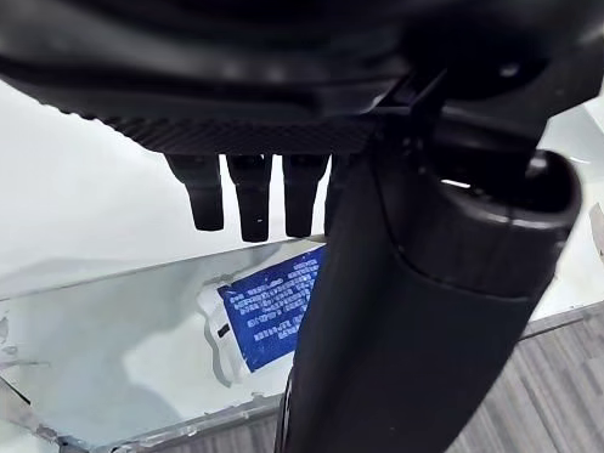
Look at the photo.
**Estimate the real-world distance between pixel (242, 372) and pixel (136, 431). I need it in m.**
0.058 m

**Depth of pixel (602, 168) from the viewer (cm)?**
29.8 cm

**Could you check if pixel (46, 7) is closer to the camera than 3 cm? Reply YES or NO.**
NO

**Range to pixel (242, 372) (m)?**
0.191 m

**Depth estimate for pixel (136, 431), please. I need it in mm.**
174 mm

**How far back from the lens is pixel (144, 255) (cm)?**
22.8 cm

